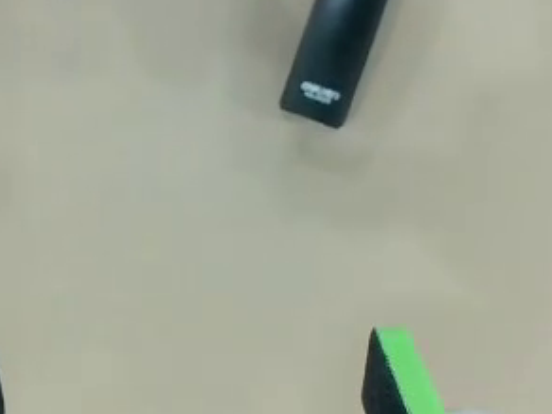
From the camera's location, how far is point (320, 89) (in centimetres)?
28.9

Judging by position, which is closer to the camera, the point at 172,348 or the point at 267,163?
the point at 267,163

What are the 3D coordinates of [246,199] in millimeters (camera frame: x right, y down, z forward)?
(-14, -4, 341)

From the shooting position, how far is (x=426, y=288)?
1.127 ft

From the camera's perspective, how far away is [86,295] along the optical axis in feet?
1.183

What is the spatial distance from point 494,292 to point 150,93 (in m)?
0.202

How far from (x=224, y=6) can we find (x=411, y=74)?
96 millimetres

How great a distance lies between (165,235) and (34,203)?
74 millimetres

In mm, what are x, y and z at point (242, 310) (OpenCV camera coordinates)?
(-16, 54, 354)

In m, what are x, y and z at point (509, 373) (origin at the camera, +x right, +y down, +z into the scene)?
(0.127, 0.089, 0.349)

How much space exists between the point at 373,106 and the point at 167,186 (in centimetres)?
11.0

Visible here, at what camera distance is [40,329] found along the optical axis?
14.46 inches

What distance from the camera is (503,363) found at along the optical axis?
348 mm

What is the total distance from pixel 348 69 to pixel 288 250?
0.102 m

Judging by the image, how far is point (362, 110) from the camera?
0.328 meters

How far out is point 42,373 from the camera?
37.4 cm

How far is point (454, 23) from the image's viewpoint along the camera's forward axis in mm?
315

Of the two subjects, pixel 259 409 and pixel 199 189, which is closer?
pixel 199 189

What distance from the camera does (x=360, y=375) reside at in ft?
1.168

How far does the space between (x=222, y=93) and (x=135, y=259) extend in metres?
0.098
